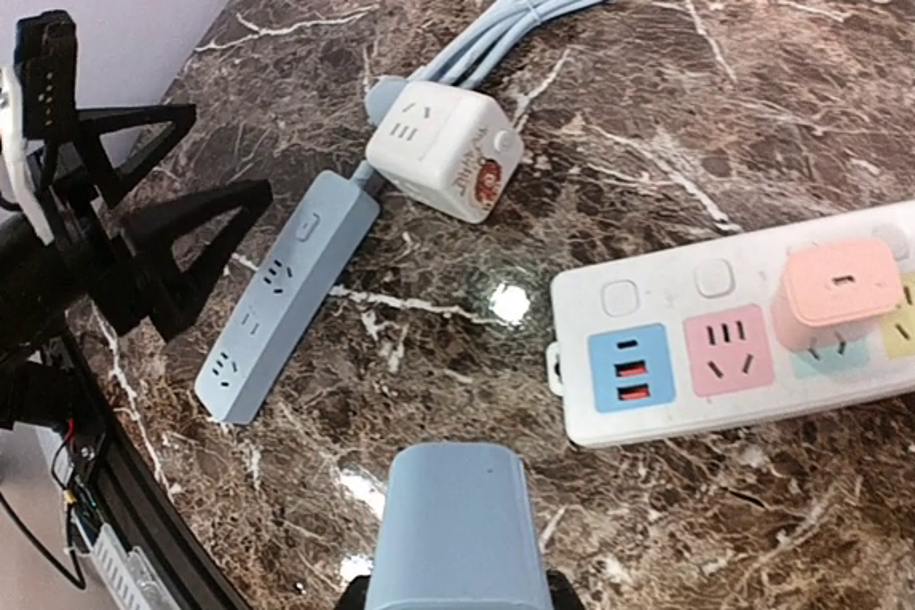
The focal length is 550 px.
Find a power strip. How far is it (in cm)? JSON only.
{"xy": [669, 350], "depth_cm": 21.3}
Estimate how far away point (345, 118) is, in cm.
38.1
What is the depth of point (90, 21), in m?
0.475
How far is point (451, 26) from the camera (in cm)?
36.2
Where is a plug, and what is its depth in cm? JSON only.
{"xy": [446, 144], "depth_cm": 25.7}
